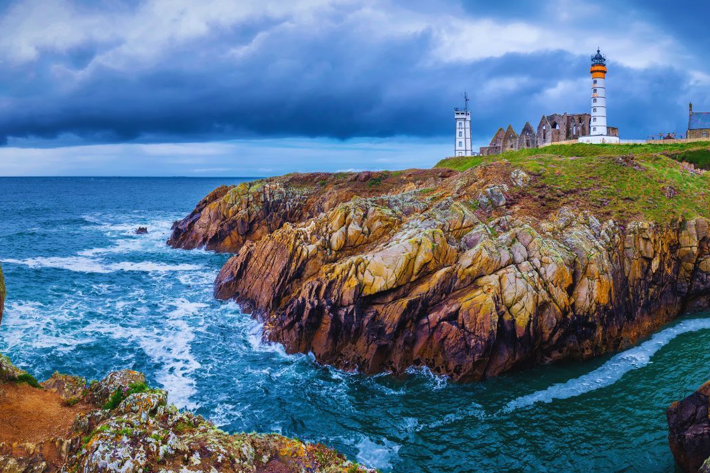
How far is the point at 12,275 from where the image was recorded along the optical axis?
56826 mm

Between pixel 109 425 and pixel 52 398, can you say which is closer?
pixel 109 425

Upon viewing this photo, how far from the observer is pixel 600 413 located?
27701mm

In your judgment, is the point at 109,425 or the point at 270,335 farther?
the point at 270,335

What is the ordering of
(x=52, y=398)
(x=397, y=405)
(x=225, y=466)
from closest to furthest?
(x=225, y=466) < (x=52, y=398) < (x=397, y=405)

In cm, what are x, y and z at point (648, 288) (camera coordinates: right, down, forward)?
(2410, 426, 3970)

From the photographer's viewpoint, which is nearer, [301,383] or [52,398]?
[52,398]

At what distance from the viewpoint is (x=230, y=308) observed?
4659 cm

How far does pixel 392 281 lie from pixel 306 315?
7097 millimetres

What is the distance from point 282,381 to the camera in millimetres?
32392

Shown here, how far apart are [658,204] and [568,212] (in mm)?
9865

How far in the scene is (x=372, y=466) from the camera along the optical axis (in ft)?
76.8

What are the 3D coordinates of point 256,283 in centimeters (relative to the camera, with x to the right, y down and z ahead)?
(-957, 456, 4643)

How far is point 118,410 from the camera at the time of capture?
17.1m

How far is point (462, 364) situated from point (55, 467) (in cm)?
2356

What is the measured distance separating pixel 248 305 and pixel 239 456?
3171 centimetres

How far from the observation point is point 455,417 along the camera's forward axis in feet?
90.8

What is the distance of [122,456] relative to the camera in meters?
12.7

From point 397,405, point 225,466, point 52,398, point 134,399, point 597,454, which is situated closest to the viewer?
point 225,466

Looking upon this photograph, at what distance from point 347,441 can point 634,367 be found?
20761 mm

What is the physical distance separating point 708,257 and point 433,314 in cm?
2748

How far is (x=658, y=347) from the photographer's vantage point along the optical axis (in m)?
35.6

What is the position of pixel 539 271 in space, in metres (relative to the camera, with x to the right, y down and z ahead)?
(13.55, 2.58, 35.41)
